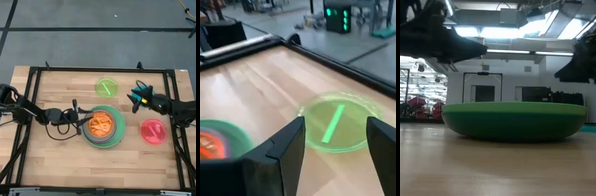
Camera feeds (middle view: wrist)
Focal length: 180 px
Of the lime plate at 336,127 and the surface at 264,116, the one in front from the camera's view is the lime plate at 336,127.
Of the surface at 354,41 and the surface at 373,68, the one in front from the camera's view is the surface at 373,68.
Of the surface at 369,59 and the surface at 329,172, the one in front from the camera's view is the surface at 329,172.
